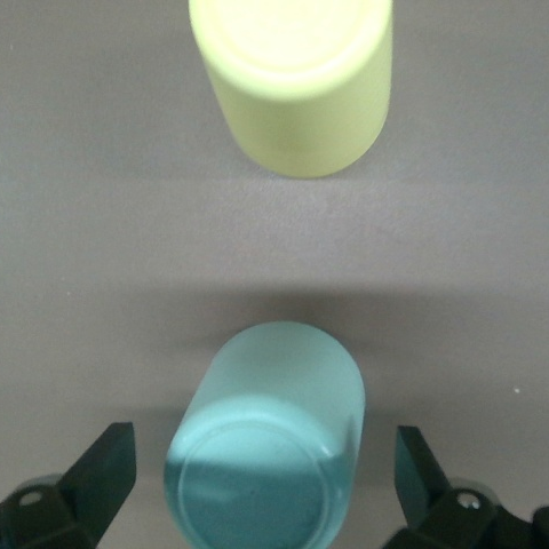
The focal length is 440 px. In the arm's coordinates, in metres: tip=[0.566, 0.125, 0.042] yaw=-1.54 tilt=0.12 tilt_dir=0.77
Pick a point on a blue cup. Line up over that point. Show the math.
Blue cup: at (262, 456)
Going straight down, the gripper lands at: (270, 437)
Gap right in the image ≈ 0.003 m
Gap up in the image ≈ 0.011 m, ignoring height (the point only appears below the landing spot because of the viewpoint)
Image right, in the arm's axes = (cos(yaw), sin(yaw)) = (cos(-1.54), sin(-1.54)) = (0.031, -1.000)
Image up, in the arm's axes = (-sin(yaw), cos(yaw)) = (1.000, 0.031)
Move = gap right × image right + gap up × image up = 0.003 × (0.031, -1.000) + 0.011 × (1.000, 0.031) = (0.011, -0.003) m
Goal = tip + move = (0.566, 0.125) + (0.011, -0.003) = (0.577, 0.122) m
Length of the move = √(0.011² + (-0.003)²) = 0.011 m
Lined up already (within 0.02 m)? 0.011 < 0.02, so yes
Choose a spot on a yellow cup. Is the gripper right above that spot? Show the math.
Yellow cup: at (297, 68)
Going straight down, the gripper lands at: (270, 437)
Gap right in the image ≈ 0.015 m
Gap up in the image ≈ 0.117 m
Image right, in the arm's axes = (cos(yaw), sin(yaw)) = (cos(-1.54), sin(-1.54)) = (0.031, -1.000)
Image up, in the arm's axes = (-sin(yaw), cos(yaw)) = (1.000, 0.031)
Move = gap right × image right + gap up × image up = 0.015 × (0.031, -1.000) + 0.117 × (1.000, 0.031) = (0.117, -0.011) m
Goal = tip + move = (0.566, 0.125) + (0.117, -0.011) = (0.683, 0.114) m
Length of the move = √(0.117² + (-0.011)²) = 0.118 m
Lined up (within 0.02 m)? 0.118 ≥ 0.02, so no
